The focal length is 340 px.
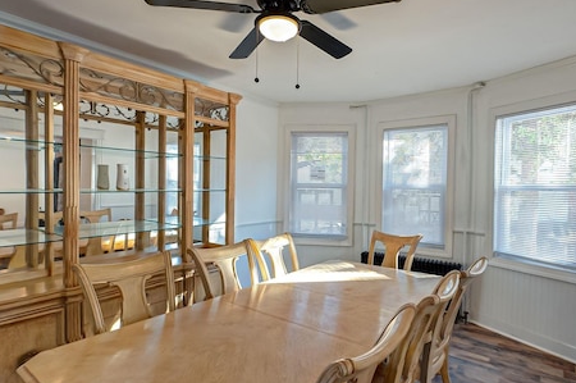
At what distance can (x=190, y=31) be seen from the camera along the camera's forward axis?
2.48m

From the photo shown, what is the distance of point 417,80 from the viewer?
11.0ft

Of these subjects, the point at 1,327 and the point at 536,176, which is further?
the point at 536,176

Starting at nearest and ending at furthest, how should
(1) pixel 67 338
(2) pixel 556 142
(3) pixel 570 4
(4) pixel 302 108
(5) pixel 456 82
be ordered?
(3) pixel 570 4, (1) pixel 67 338, (2) pixel 556 142, (5) pixel 456 82, (4) pixel 302 108

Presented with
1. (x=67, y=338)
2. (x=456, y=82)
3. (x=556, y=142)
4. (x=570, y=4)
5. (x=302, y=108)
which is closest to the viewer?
(x=570, y=4)

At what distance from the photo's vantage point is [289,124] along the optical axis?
4486 millimetres

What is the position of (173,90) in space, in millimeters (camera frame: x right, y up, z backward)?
(-925, 831, -2886)

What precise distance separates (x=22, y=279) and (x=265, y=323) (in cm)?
178

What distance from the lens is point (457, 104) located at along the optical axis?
3556 mm

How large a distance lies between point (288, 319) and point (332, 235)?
2.77 meters

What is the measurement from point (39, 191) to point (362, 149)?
10.7 feet

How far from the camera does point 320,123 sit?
4.41 m

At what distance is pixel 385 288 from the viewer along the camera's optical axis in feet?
7.24

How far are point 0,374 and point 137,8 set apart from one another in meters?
2.28

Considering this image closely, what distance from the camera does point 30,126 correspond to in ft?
7.84

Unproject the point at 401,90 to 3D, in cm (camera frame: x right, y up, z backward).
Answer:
(130, 114, -373)

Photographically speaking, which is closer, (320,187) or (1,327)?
(1,327)

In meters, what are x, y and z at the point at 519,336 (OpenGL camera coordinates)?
(2.22, -1.39, -3.02)

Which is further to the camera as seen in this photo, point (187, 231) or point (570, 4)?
point (187, 231)

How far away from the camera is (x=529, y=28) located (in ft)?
7.18

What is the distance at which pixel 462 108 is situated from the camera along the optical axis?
352 cm

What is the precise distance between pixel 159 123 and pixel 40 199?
3.30 feet

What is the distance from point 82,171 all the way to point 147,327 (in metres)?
1.51
